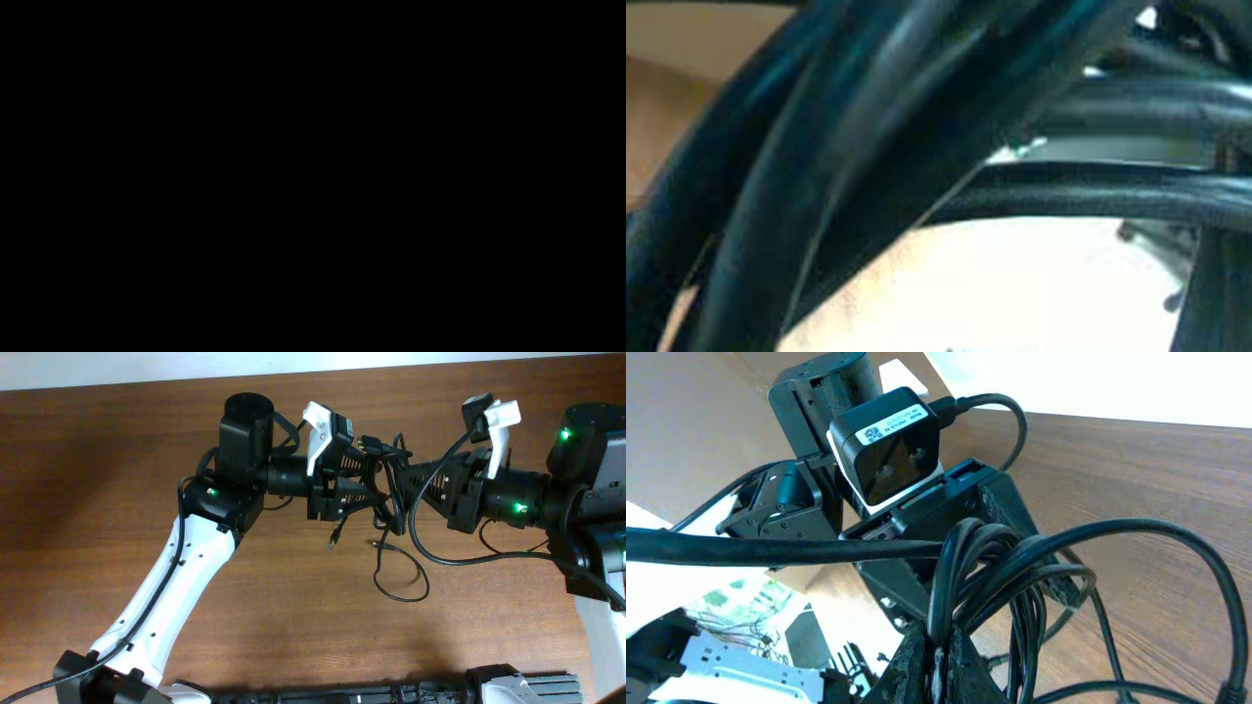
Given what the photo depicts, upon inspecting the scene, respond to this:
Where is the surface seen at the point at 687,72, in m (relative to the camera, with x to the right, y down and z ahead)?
(-0.289, -0.118, 0.850)

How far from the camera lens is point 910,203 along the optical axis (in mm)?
83

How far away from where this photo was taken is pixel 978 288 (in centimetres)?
77.7

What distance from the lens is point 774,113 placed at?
7.9cm

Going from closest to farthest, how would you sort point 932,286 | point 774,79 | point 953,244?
point 774,79 → point 932,286 → point 953,244

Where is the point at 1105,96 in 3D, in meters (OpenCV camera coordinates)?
(0.018, -0.009, 0.092)

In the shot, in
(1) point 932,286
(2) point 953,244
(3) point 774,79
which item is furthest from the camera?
(2) point 953,244

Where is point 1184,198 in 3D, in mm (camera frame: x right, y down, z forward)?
(31, 3, 106)

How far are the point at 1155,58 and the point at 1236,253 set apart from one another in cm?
3.8

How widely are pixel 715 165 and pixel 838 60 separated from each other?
1.8 centimetres

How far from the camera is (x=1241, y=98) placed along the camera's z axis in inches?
3.89

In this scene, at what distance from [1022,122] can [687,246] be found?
38mm

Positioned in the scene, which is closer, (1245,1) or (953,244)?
(1245,1)

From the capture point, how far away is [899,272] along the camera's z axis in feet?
2.422

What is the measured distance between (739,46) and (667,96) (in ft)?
0.342

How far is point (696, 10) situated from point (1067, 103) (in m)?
0.797

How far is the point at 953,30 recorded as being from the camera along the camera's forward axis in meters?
0.081

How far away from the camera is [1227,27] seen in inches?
3.84

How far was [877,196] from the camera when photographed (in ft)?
0.270

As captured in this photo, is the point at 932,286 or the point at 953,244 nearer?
the point at 932,286

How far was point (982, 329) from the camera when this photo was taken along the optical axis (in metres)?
0.726
